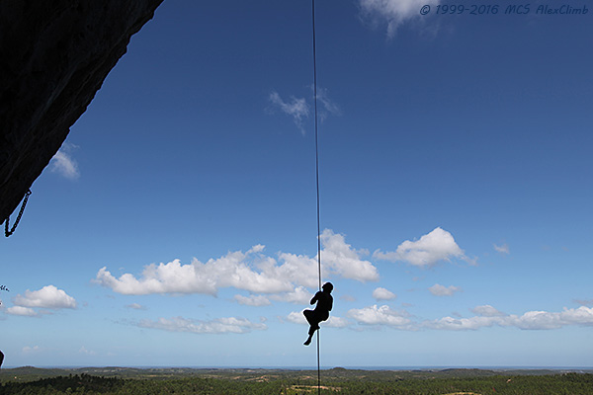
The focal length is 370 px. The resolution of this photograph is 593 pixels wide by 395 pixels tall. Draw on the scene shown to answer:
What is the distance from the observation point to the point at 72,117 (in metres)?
10.6

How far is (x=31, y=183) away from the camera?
10383 millimetres

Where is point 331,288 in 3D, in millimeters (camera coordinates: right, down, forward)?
(1060, 2761, 11188)

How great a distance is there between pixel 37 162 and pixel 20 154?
2950 millimetres

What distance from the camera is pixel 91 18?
23.4ft

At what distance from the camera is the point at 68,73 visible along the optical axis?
7047 millimetres

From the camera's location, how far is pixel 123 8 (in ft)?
26.0

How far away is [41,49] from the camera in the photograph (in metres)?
6.34

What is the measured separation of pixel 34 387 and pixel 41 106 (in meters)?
94.8

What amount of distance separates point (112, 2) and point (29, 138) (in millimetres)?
3206

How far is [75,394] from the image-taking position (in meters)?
76.6

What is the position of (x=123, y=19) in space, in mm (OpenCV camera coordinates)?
(-3805, -3913, 8125)

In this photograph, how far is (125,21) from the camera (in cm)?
825

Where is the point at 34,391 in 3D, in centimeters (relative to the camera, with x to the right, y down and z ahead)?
(-5198, 3847, 7338)

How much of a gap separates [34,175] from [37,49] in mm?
5363

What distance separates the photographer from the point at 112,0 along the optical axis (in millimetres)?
7523
